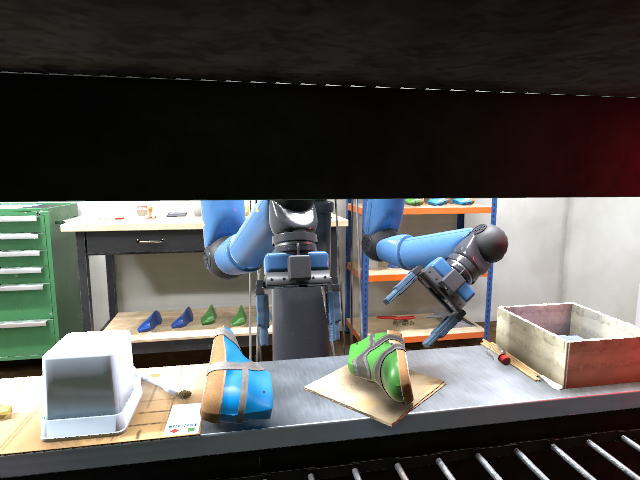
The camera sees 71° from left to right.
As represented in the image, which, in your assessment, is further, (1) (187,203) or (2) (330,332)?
(1) (187,203)

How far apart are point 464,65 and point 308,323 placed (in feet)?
2.891

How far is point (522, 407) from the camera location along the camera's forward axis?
0.748 metres

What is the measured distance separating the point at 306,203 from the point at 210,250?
326 millimetres

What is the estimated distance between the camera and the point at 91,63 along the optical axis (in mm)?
458

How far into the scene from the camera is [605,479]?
32.80 inches

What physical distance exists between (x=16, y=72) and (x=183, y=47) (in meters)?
0.239

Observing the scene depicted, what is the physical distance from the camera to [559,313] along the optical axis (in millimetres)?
1011

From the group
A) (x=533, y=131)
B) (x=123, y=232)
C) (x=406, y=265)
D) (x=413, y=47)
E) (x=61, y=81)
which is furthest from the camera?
(x=123, y=232)

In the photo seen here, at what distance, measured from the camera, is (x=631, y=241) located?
116.79 inches

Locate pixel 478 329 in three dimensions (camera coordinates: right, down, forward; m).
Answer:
(1.091, 0.616, 3.065)

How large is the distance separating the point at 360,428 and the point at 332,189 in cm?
38.2

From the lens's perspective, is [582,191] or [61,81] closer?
[61,81]

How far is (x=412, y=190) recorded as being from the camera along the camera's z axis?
1.980ft

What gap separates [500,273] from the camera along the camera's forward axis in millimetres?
3496

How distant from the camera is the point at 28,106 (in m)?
0.504

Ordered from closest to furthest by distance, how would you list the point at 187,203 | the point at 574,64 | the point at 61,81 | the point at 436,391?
the point at 574,64 < the point at 61,81 < the point at 436,391 < the point at 187,203

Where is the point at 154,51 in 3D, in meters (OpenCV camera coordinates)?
(-0.153, -0.174, 0.412)

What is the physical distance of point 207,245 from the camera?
3.059ft

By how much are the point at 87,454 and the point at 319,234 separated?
726mm

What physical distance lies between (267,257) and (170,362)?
93.69 inches

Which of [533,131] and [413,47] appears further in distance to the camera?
[533,131]

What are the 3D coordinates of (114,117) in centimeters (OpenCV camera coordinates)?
(-24.1, -14.4, 52.2)
